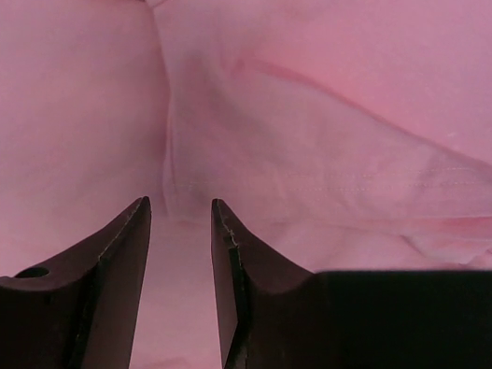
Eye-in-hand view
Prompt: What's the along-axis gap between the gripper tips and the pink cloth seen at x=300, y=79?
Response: ~0.055m

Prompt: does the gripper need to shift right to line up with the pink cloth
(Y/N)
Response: Y

